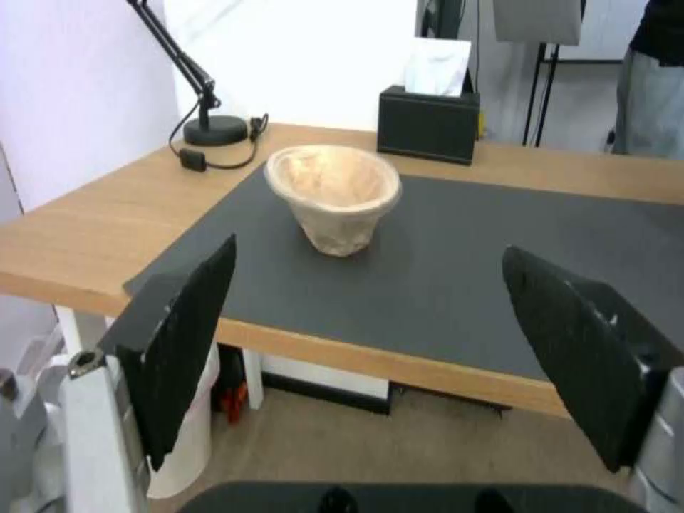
Judging from the image, the tissue box at (419, 125) is about 196mm long.
The bowl at (338, 189) has a depth from the camera of 494mm.
